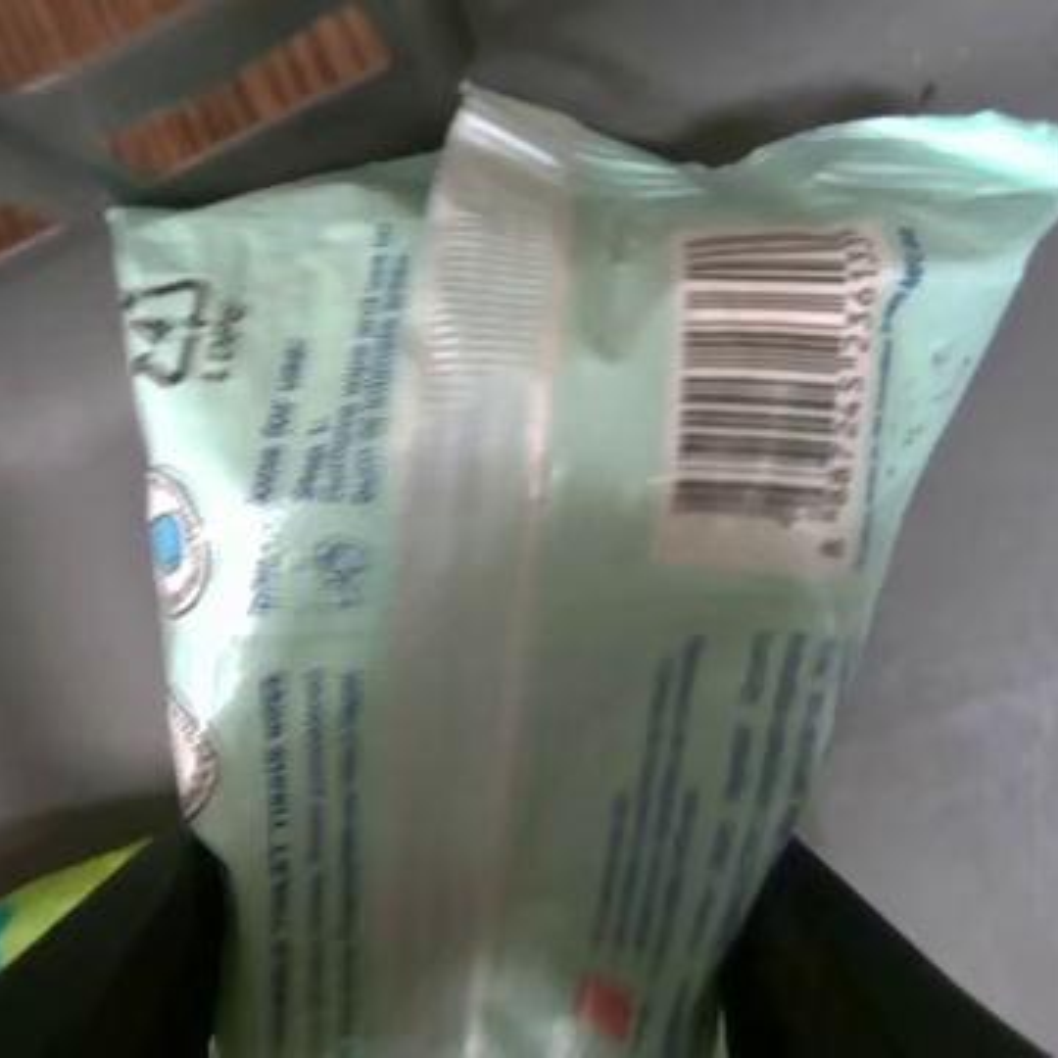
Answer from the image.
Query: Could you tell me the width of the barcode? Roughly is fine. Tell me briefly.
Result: About 15mm across.
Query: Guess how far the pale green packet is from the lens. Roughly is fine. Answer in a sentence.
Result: That's 74mm.
